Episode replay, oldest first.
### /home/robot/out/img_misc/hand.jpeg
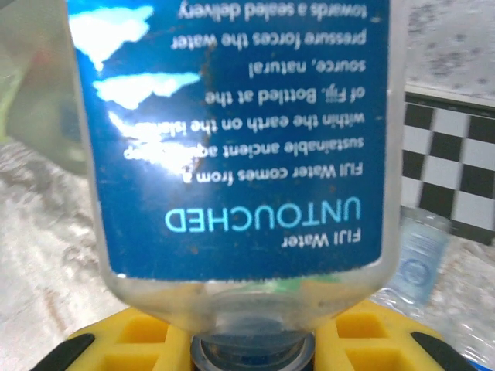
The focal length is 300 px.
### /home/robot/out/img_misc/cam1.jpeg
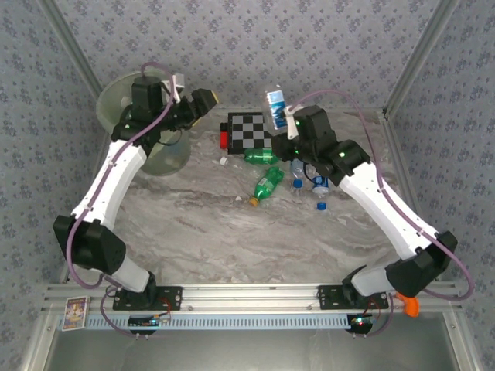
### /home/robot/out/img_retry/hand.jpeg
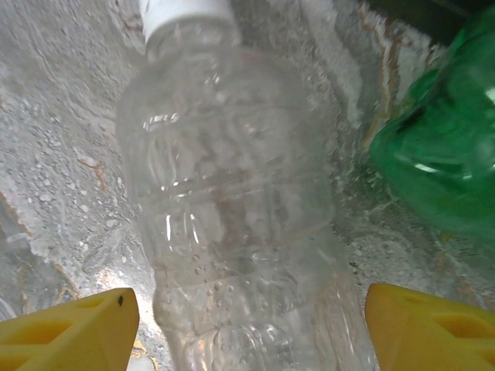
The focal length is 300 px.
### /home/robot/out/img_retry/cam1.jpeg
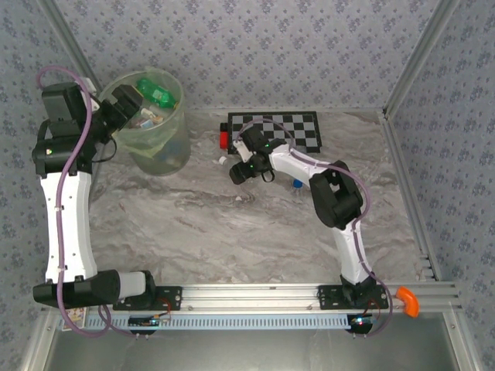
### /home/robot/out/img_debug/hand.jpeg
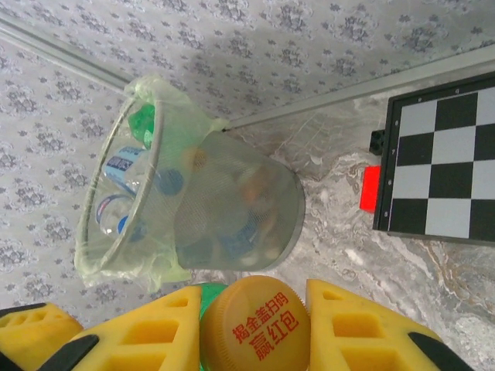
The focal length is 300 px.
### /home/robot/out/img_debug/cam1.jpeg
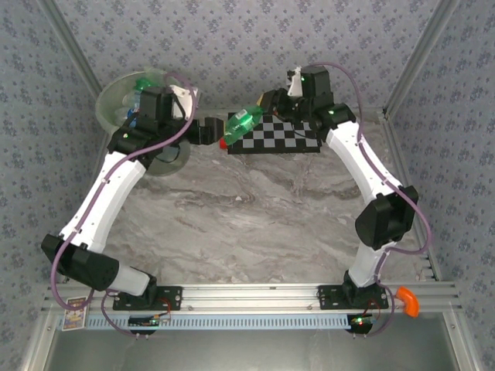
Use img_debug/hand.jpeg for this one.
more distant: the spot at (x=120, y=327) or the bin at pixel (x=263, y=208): the bin at pixel (x=263, y=208)
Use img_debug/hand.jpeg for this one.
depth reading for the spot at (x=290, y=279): 495 millimetres
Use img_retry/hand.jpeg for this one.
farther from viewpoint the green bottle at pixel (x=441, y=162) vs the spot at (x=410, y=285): the spot at (x=410, y=285)
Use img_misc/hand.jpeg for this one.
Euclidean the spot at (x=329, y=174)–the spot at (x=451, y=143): 422 millimetres
